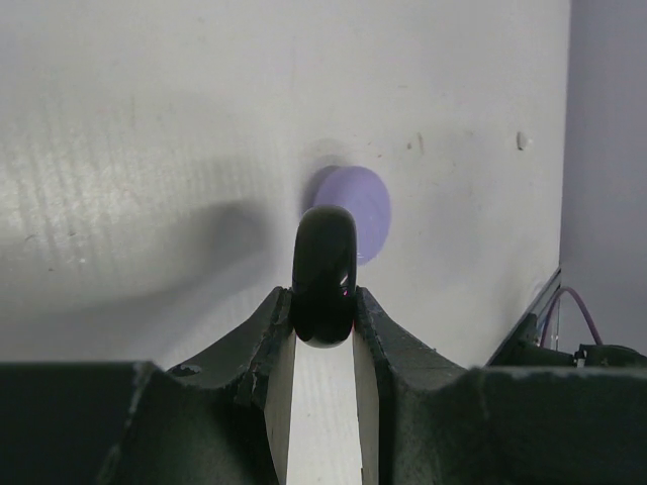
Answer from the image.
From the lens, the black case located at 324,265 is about 0.120 metres away.
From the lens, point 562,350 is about 0.753 metres away.
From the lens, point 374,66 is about 0.217 metres away.
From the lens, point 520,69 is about 0.417 metres away.
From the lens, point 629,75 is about 0.587 metres away.
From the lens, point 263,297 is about 0.170 metres away.
